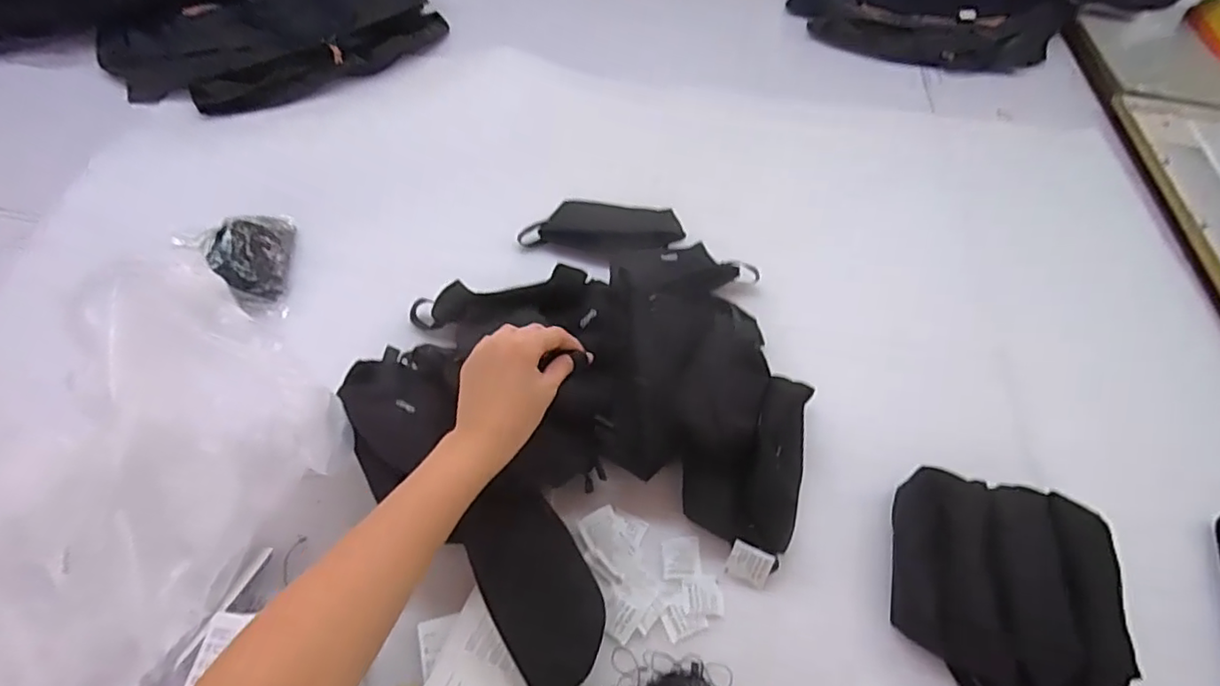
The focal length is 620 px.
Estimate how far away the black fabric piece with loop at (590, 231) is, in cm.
86.6
